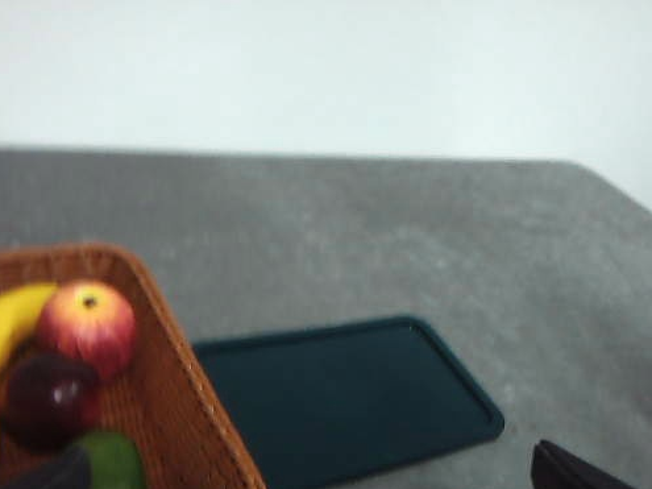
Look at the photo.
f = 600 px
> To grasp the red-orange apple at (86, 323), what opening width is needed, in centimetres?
6.5 centimetres wide.
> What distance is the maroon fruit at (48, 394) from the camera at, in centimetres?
Looks like 37.4 centimetres.
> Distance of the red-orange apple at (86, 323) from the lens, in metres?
Looks like 0.414 metres.
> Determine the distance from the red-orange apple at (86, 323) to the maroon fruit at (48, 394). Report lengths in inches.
Around 2.4 inches, point to point.
